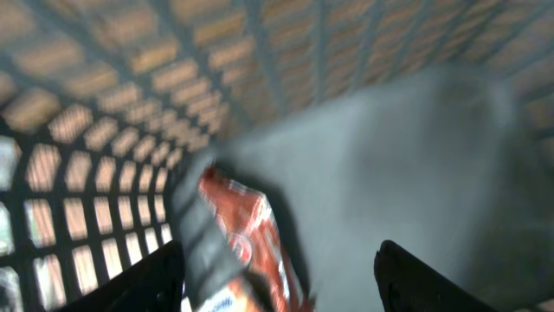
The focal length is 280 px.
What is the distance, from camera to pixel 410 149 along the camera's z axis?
277mm

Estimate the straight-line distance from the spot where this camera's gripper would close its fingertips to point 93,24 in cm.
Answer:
11.9

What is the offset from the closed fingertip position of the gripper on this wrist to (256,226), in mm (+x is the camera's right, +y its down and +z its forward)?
(-20, 31, 165)

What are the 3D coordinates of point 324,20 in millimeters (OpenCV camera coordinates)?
(26, -77, 159)

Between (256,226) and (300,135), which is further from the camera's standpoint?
(300,135)

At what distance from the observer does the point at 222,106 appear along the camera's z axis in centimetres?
21.9

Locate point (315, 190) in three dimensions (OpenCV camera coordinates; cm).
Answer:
(3.7, 3.4, 28.3)

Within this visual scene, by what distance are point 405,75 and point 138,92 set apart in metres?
0.24

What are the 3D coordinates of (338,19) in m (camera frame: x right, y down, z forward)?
(0.034, -0.079, 0.161)

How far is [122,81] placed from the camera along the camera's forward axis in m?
0.15

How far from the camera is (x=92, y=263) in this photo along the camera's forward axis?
7.22 inches

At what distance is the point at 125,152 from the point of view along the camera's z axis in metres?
0.22

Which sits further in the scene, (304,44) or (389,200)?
(389,200)

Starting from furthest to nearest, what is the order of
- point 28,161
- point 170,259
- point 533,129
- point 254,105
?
point 533,129
point 254,105
point 28,161
point 170,259

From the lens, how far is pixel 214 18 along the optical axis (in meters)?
0.13

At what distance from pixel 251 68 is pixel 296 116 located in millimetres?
109

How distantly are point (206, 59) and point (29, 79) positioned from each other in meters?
0.08

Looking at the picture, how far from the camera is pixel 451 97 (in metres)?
0.28

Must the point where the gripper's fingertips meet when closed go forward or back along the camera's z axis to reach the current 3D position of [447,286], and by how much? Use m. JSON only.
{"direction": "back", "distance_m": 0.032}

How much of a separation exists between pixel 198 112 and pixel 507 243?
0.30 metres

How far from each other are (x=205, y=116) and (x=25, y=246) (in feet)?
0.45

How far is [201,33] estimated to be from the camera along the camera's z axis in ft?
0.46

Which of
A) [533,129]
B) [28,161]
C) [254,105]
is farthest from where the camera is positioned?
[533,129]

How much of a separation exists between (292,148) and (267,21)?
0.521 ft

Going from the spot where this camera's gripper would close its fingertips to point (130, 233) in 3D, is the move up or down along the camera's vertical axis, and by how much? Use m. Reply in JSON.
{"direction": "down", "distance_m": 0.028}

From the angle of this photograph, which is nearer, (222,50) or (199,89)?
(222,50)

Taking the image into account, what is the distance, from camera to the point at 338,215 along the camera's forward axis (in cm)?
27.8
